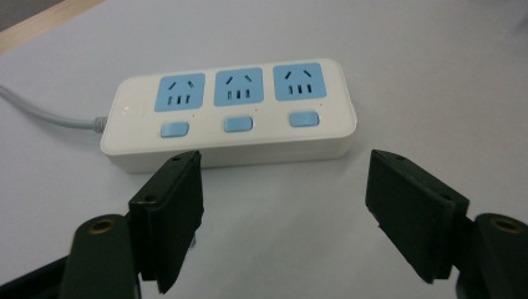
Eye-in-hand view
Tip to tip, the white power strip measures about 6 inches.
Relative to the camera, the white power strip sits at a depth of 7 inches.
